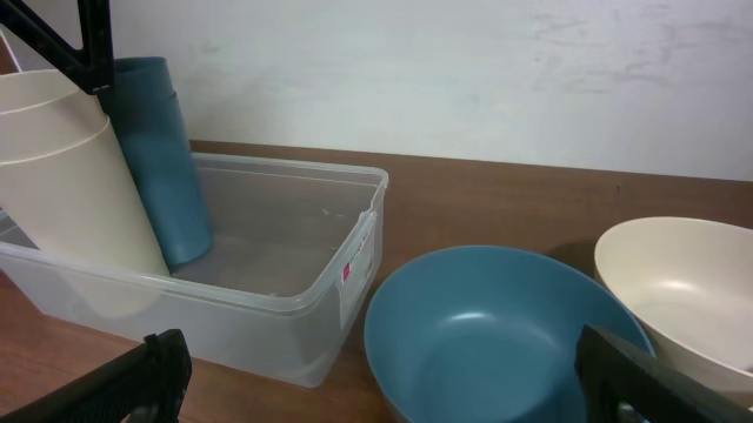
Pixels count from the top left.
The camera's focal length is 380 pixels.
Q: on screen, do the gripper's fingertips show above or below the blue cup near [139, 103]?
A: Below
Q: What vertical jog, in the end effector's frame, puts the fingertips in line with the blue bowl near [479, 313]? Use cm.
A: 13.4 cm down
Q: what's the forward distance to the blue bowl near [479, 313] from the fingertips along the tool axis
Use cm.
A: Roughly 17.7 cm
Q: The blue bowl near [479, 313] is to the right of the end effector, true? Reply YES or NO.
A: YES
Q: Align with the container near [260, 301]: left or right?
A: Left
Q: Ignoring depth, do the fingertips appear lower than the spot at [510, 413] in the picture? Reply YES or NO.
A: NO
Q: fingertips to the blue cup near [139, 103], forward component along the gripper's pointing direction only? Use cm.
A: Roughly 24.9 cm
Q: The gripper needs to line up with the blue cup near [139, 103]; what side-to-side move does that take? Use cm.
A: 19.6 cm left
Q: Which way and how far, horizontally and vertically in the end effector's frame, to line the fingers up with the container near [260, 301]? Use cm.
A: 6.7 cm left, 7.1 cm down
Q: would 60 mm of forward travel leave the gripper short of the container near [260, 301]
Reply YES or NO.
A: YES
